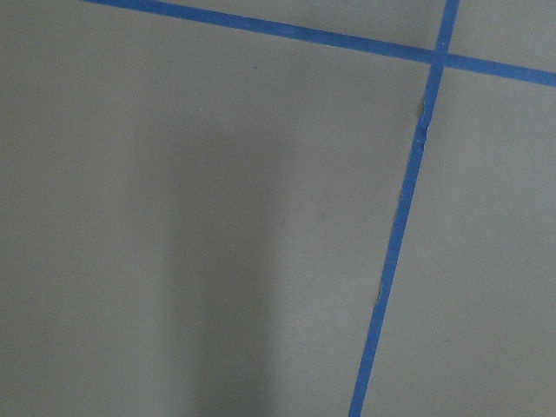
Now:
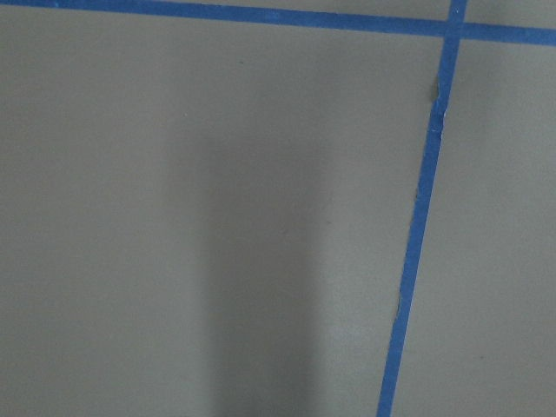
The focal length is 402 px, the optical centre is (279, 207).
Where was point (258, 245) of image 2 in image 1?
[258, 232]
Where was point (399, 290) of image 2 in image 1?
[380, 278]
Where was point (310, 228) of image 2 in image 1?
[306, 219]
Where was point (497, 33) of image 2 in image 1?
[474, 64]
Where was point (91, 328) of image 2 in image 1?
[89, 304]
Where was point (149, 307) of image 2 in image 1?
[149, 285]
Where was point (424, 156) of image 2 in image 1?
[409, 162]
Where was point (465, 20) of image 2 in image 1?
[448, 51]
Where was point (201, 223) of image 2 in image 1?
[206, 209]
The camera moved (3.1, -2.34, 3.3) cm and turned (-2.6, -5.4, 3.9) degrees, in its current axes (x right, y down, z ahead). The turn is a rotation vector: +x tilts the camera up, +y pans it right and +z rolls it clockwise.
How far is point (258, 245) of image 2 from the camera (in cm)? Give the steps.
Same point in image 1: (258, 232)
Lens distortion: small
Without the rotation = (258, 232) rotated by (2.6, 5.4, -3.9) degrees = (297, 214)
Disparity in x = 297 - 258 = 39 px
Pixels from centre = 297 - 279 = 18 px
Depth = (focal length * move right - pixels from centre * move ahead) / disparity = (402 * 3.1 - 18 * 3.3) / 39 = (1246.2 - 59.4) / 39 = 1186.8 / 39 = 30.4 cm
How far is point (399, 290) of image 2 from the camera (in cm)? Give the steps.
Same point in image 1: (380, 278)
Lens distortion: small
Without the rotation = (380, 278) rotated by (2.6, 5.4, -3.9) degrees = (425, 253)
Disparity in y = 253 - 290 = -37 px
Pixels from centre = 253 - 207 = 46 px
Depth = (focal length * move down - pixels from centre * move ahead) / disparity = (402 * (-2.34) - 46 * 3.3) / (-37) = (-940.68 - 151.8) / (-37) = -1092.48 / (-37) = 29.5 cm
